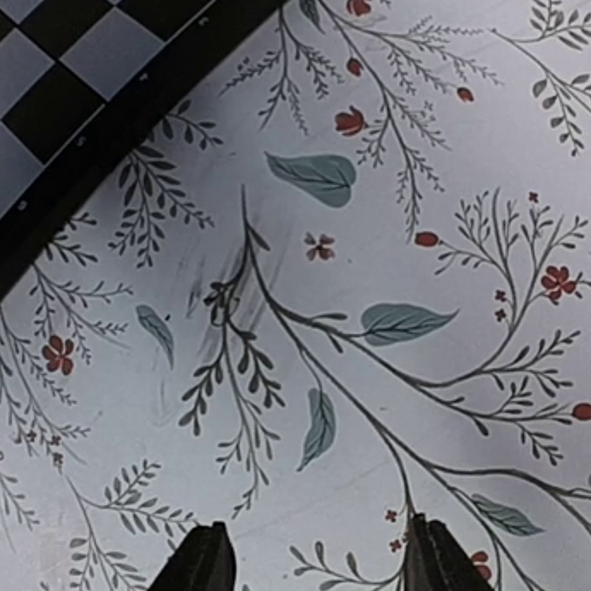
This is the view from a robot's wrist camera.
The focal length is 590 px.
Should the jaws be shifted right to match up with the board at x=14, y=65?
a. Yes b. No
b
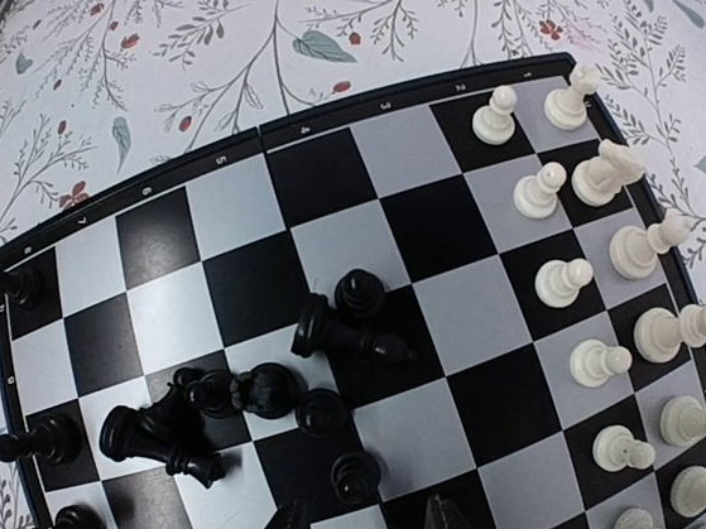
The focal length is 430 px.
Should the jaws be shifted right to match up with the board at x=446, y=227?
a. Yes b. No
a
